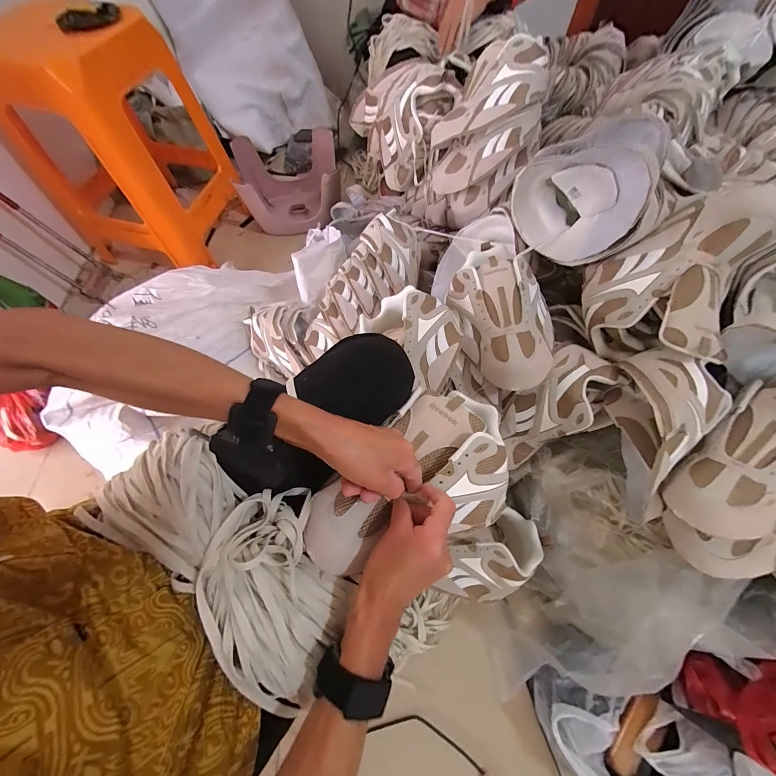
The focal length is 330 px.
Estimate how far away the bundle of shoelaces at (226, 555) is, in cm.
31.0
